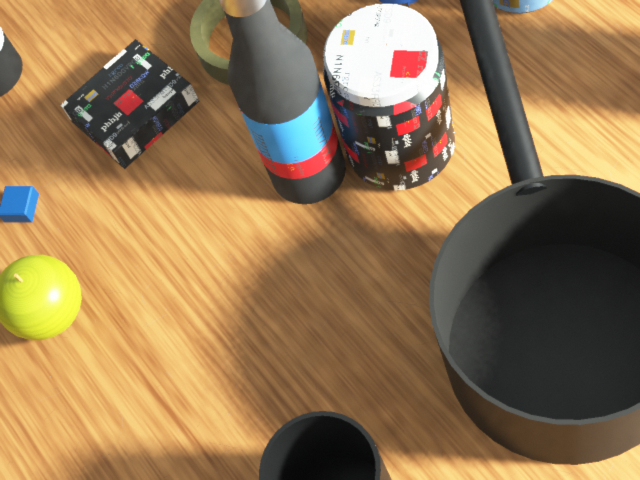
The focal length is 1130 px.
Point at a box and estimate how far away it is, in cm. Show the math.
Position in the image: (130, 103)
Endpoints: (90, 138), (169, 67)
Size in pixels = √((169 - 90)² + (138 - 67)²) = 106 px
True size ≈ 8.6 cm
Depth = focal length × true size / size in pixels = 1130 × 8.6 / 106 = 91.7 cm
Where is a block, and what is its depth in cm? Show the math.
Position in the image: (18, 204)
Endpoints: (19, 186), (19, 222)
Size in pixels = 222 - 186 = 36 px
True size ≈ 2.9 cm
Depth = focal length × true size / size in pixels = 1130 × 2.9 / 36 = 91.0 cm
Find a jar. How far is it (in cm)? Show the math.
Position in the image: (390, 96)
Endpoints: (332, 105), (447, 88)
Size in pixels = √((447 - 332)² + (105 - 88)²) = 116 px
True size ≈ 8.1 cm
Depth = focal length × true size / size in pixels = 1130 × 8.1 / 116 = 78.9 cm
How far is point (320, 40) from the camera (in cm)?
94.5
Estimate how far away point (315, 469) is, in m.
0.78
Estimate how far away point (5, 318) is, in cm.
82.4
